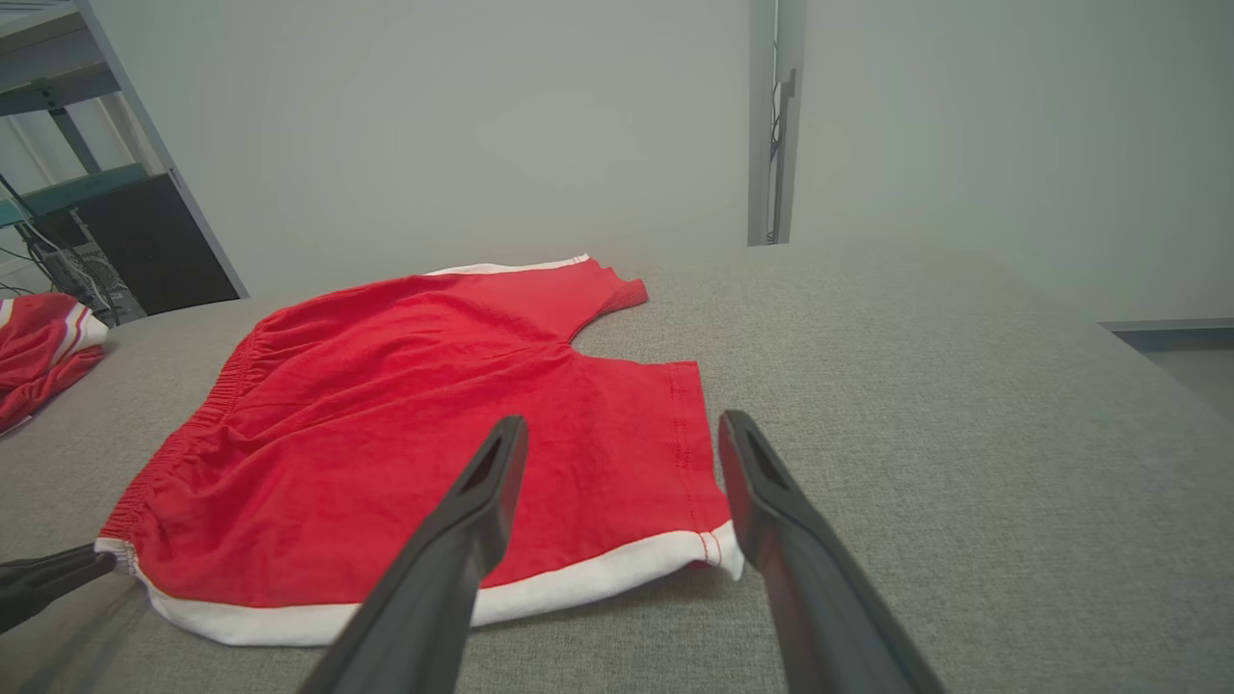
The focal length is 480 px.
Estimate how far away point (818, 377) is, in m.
0.277
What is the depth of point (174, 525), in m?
0.214
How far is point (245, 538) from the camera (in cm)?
21.7
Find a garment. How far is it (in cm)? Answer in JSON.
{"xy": [415, 435], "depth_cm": 26.8}
